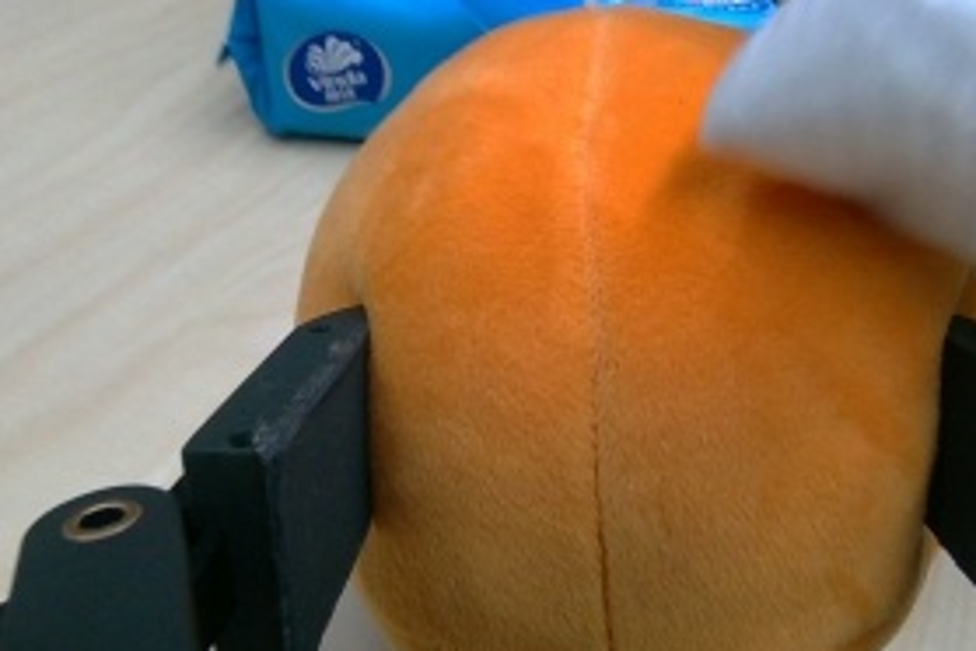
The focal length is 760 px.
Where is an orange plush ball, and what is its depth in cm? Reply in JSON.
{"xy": [620, 390], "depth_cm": 7.3}
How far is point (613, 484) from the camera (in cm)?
7.3
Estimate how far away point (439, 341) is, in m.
0.078
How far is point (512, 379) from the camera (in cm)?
7.5
